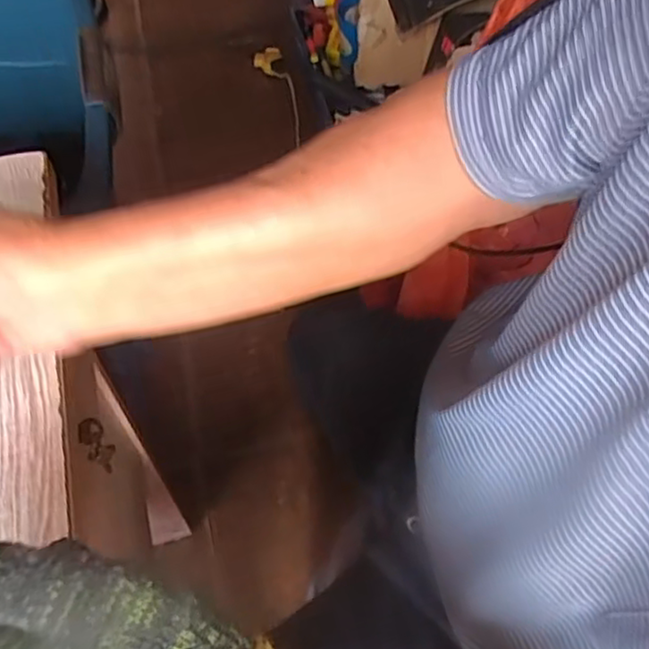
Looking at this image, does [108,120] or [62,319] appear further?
[108,120]

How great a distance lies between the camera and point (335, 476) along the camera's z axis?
113.0 cm

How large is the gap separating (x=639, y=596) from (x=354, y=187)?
0.756 feet

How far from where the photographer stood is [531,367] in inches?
11.59

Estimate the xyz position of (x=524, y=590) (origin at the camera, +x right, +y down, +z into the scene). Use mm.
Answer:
(102, 136, 332)

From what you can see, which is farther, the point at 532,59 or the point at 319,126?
the point at 319,126

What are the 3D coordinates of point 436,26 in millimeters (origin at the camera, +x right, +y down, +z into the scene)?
(152, -403, 880)

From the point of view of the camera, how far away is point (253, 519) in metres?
1.10

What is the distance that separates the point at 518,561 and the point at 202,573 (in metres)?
0.84

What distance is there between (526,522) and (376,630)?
22.7cm

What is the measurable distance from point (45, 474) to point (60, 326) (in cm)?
9.1

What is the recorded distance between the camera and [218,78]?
190.2 centimetres

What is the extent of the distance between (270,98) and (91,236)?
1776 mm

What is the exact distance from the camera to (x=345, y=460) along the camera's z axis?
1136 millimetres

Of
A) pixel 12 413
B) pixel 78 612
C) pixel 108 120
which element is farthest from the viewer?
pixel 108 120

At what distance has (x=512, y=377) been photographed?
0.31 metres

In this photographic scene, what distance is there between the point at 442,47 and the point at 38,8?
0.50 m

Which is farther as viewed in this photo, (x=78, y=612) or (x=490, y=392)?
(x=490, y=392)

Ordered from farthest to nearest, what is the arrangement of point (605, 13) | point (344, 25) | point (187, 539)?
point (344, 25)
point (187, 539)
point (605, 13)

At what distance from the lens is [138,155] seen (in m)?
1.82

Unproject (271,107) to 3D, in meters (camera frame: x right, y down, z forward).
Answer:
(-0.157, -0.649, 1.979)

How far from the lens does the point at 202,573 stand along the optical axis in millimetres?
1066

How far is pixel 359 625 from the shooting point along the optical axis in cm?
49.3
